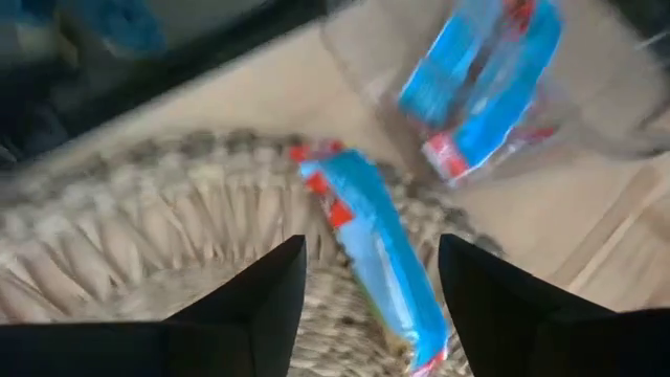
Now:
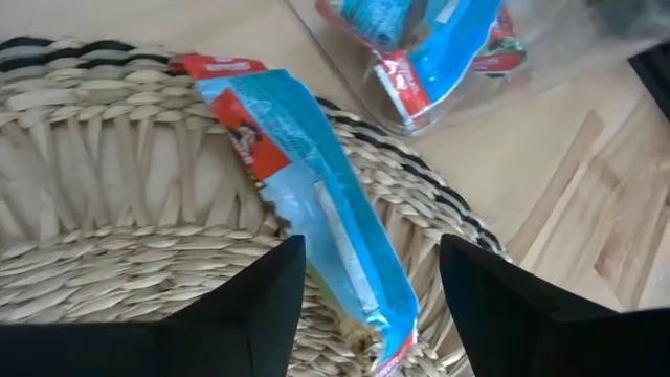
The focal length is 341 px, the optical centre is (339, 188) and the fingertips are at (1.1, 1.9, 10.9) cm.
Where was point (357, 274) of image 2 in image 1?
[399, 299]
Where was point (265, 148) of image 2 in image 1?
[339, 208]
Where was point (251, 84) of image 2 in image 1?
[333, 165]
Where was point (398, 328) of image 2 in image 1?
[428, 343]
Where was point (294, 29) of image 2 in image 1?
[365, 113]
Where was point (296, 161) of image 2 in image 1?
[360, 217]
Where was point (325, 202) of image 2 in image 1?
[379, 246]
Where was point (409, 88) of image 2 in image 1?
[452, 158]
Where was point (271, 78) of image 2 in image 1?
[346, 160]
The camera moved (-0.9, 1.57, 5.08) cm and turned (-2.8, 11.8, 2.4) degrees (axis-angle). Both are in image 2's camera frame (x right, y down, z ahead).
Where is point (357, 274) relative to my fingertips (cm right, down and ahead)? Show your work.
Same point in image 1: (399, 299)
Lens distortion: small
Corrected for the turn = (399, 299) rotated by (2.8, -11.8, -2.4) degrees = (332, 278)
Disparity in x = 332 - 357 = -25 px
Pixels from centre = 332 - 339 = -7 px
Depth = (focal length * move right - pixels from centre * move ahead) / disparity = (341 * (-0.9) - (-7) * 5.08) / (-25) = (-306.9 - (-35.56)) / (-25) = -271.34 / (-25) = 10.9 cm
Right of the camera = (x - centre x) * depth / focal length = (357 - 339) * 10.9 / 341 = 0.6 cm
Down from the camera = (y - centre y) * depth / focal length = (274 - 188) * 10.9 / 341 = 2.7 cm
Offset = (right, down, depth) - fingertips = (0.6, 2.7, 10.9) - (1.1, 1.9, 10.9) = (-0.5, 0.8, 0.0) cm
Would closing now pinch that exact spot? yes
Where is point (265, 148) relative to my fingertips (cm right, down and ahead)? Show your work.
Same point in image 1: (339, 208)
Lens distortion: small
Corrected for the turn = (339, 208) rotated by (2.8, -11.8, -2.4) degrees = (268, 193)
Disparity in y = 193 - 148 = 45 px
Pixels from centre = 193 - 188 = 5 px
Depth = (focal length * move down - pixels from centre * move ahead) / disparity = (341 * 1.57 - 5 * 5.08) / 45 = (535.37 - 25.4) / 45 = 509.97 / 45 = 11.3 cm
Right of the camera = (x - centre x) * depth / focal length = (265 - 339) * 11.3 / 341 = -2.5 cm
Down from the camera = (y - centre y) * depth / focal length = (148 - 188) * 11.3 / 341 = -1.3 cm
Offset = (right, down, depth) - fingertips = (-2.5, -1.3, 11.3) - (1.1, 1.9, 10.9) = (-3.6, -3.2, 0.4) cm
Would closing now pinch that exact spot? no
